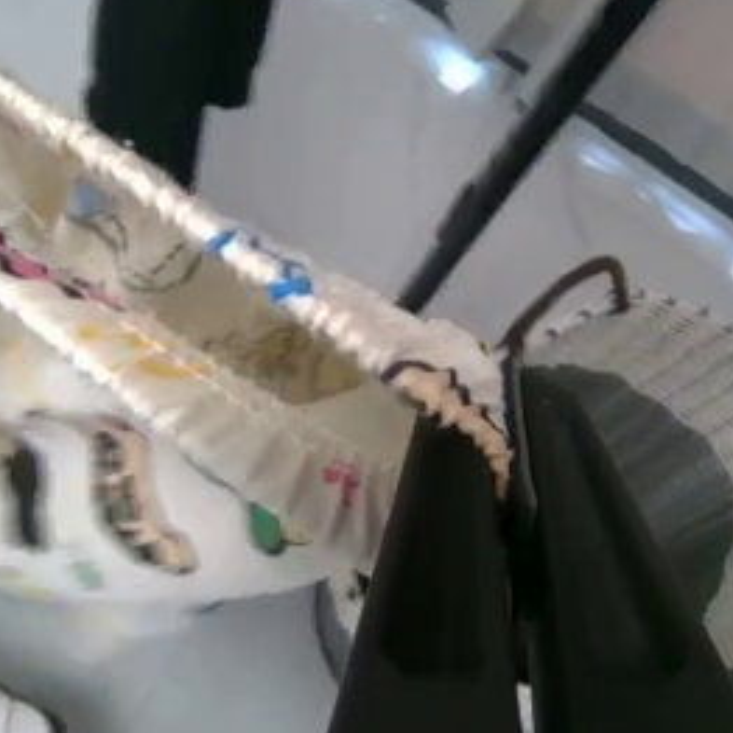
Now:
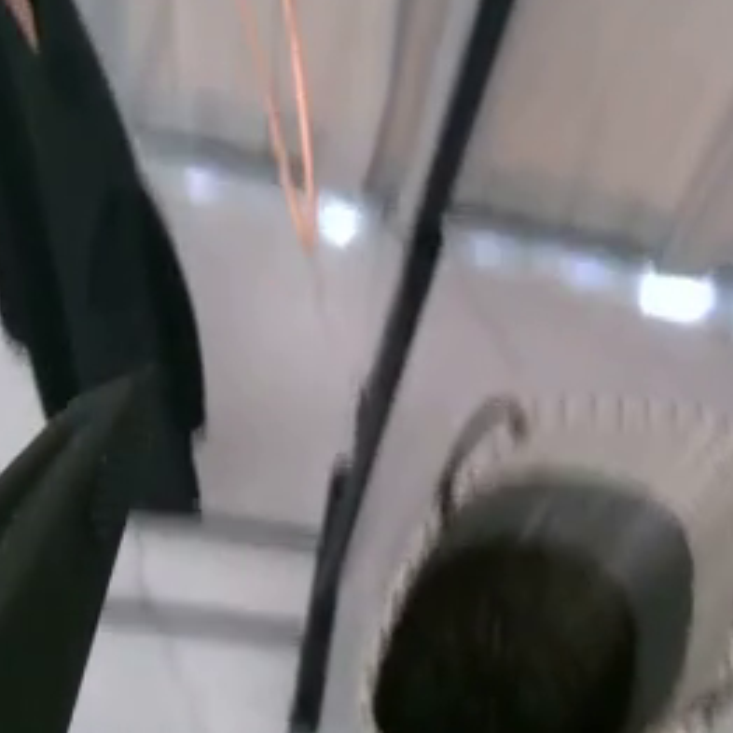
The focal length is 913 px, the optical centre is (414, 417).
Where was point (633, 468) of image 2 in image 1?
[705, 410]
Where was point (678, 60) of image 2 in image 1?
out of view
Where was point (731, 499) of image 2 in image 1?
out of view
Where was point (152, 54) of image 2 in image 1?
out of view
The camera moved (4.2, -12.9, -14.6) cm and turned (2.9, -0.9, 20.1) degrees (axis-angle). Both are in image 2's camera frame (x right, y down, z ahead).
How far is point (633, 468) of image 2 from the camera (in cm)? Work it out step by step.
Match in image 1: (705, 410)
Lens distortion: small
Without the rotation = (705, 410) rotated by (-2.9, 0.9, -20.1) degrees = (708, 353)
Disparity in y = 353 - 468 = -115 px
Pixels from centre = 353 - 417 = -64 px
Depth = (focal length * move down - pixels from centre * move ahead) / disparity = (913 * (-12.9) - (-64) * (-14.6)) / (-115) = (-11777.7 - 934.4) / (-115) = -12712.1 / (-115) = 110.5 cm
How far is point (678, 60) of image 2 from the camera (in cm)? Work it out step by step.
Match in image 1: out of view, so can't triangulate
Estimated depth ~ 139.4 cm
